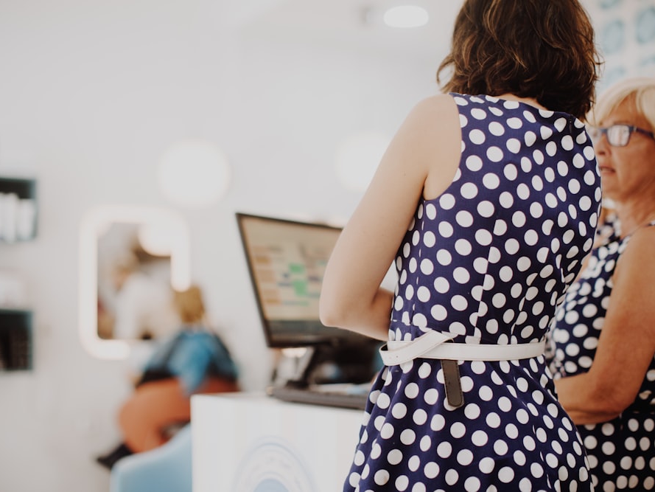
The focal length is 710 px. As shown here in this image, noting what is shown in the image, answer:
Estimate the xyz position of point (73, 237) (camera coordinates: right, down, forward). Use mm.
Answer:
(-1701, -54, 4772)

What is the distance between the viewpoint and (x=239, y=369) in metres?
5.38

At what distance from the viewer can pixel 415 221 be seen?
967mm

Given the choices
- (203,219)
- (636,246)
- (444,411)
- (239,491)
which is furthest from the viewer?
(203,219)

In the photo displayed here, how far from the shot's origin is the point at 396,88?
20.5 feet

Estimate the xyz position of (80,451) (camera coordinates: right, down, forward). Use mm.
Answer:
(-1627, 1356, 4701)

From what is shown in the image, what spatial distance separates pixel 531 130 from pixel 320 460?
0.82 meters

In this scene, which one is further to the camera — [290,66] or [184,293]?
[290,66]

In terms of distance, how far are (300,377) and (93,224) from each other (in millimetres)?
3458

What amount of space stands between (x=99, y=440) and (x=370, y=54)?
377 cm

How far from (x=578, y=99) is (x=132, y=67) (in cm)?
450

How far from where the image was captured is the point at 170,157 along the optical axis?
17.0 feet

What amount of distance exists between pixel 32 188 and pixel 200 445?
323 centimetres

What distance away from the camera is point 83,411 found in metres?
4.71

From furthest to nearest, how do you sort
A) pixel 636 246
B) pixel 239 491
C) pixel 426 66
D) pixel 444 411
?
pixel 426 66 → pixel 239 491 → pixel 636 246 → pixel 444 411

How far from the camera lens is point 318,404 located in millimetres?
1536

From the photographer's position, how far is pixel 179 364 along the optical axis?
4460mm

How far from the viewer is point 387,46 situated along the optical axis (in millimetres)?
6020

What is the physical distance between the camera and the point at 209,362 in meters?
4.46

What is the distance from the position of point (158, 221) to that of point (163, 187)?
252 mm

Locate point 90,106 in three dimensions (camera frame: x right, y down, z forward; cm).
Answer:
(-163, -96, 490)

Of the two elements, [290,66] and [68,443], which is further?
[290,66]
